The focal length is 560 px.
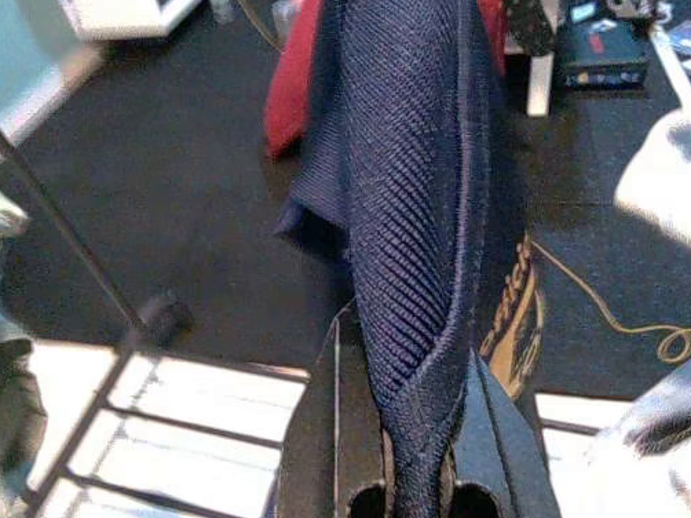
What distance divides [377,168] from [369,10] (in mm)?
26

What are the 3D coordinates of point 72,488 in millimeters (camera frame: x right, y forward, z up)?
(-391, 803, -327)

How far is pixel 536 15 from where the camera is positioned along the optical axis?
0.880m

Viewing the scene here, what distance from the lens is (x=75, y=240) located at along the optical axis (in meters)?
0.796

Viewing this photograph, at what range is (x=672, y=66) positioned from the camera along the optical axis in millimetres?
1254

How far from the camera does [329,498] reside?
66 millimetres

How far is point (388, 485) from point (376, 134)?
4.7cm

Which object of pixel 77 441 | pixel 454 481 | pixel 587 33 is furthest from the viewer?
pixel 587 33

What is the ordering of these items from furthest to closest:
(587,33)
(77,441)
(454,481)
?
(587,33)
(77,441)
(454,481)

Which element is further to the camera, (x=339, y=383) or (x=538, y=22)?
(x=538, y=22)

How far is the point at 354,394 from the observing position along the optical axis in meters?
0.078

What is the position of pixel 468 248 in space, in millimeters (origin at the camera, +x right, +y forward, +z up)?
(17, 78, 2)

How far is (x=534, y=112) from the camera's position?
119.7 cm

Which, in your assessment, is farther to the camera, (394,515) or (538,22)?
(538,22)

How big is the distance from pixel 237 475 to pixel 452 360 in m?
0.800

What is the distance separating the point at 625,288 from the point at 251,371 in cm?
61.2

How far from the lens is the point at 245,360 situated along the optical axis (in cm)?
91.1

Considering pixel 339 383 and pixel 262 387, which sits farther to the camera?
pixel 262 387

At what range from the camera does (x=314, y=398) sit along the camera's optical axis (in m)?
0.079

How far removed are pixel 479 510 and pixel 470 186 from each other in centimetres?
4.3

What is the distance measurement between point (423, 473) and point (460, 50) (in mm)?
59

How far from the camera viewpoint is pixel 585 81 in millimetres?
1219

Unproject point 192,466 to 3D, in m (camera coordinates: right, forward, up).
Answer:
(-0.224, 0.818, -0.300)
